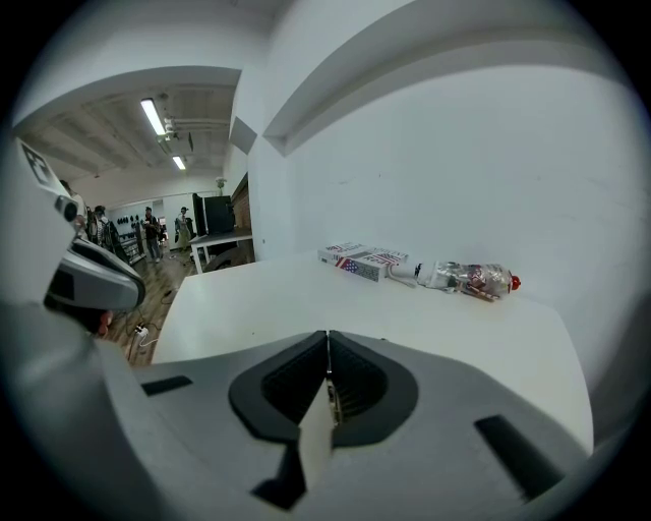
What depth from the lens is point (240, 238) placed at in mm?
1551

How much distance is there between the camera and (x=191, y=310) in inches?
9.49

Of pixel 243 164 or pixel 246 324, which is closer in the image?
pixel 246 324

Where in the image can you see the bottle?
[473,277]

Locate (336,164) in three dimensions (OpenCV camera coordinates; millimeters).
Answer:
(43, -404, 609)

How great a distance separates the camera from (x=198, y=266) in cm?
135.0

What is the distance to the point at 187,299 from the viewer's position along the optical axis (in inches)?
10.94

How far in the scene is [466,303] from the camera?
0.232 m

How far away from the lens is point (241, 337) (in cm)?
19.3

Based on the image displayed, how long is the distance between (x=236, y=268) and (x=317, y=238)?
0.461m

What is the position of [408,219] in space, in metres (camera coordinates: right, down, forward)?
(0.249, -0.114, 0.425)

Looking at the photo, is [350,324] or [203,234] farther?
[203,234]

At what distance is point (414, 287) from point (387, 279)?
7.0 cm

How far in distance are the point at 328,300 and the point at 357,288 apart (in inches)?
3.18

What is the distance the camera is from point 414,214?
0.405 meters

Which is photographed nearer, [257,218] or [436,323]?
[436,323]

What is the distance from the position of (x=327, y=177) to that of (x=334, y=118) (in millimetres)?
278

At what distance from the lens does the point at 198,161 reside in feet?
11.799

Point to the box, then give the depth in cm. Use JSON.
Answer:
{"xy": [365, 257], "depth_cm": 43.1}
